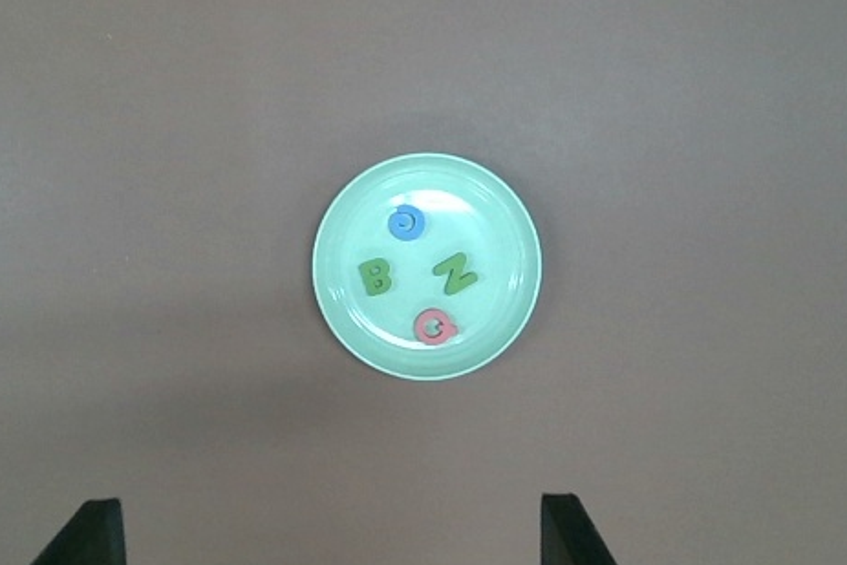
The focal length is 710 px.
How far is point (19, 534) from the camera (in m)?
0.671
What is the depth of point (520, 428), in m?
0.645
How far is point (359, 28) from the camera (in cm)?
62.5
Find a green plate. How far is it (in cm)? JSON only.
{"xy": [425, 247], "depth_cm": 63.3}
